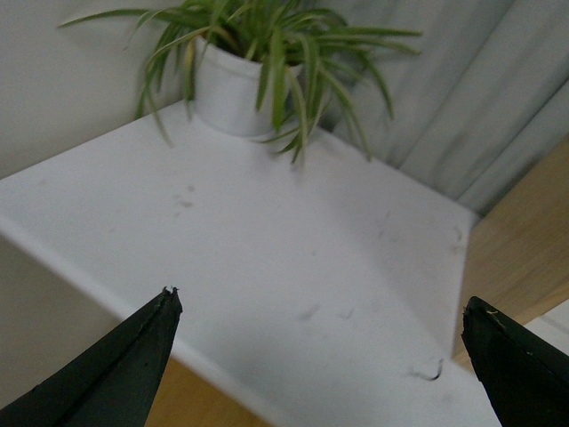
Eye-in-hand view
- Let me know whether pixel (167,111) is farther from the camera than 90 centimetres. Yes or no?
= No
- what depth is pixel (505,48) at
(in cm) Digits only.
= 47.7
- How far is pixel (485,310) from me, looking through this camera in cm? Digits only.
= 9.0
